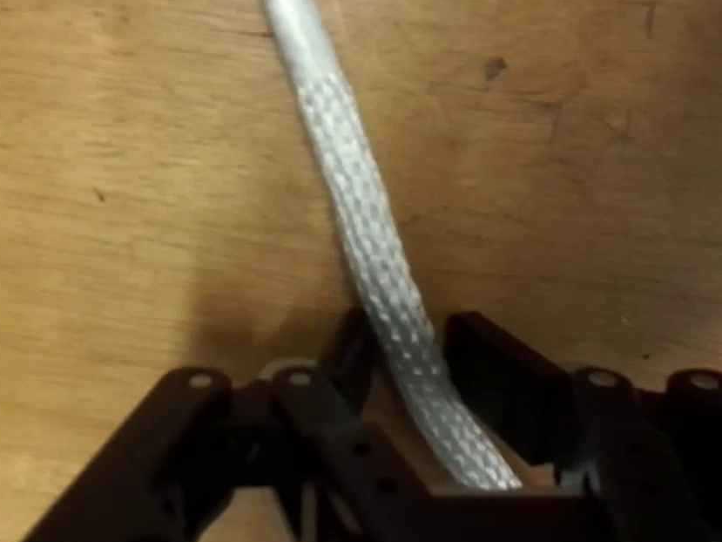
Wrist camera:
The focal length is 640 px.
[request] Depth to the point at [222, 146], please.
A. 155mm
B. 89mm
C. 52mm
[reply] A
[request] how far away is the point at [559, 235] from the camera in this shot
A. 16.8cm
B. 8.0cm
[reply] A
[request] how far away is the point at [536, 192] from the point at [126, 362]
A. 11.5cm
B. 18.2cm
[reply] A
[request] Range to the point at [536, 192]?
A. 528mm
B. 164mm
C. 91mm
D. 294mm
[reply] B
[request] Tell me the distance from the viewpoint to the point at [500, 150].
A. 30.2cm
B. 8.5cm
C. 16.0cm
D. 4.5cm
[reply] C
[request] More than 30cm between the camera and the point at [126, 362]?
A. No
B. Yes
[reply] A
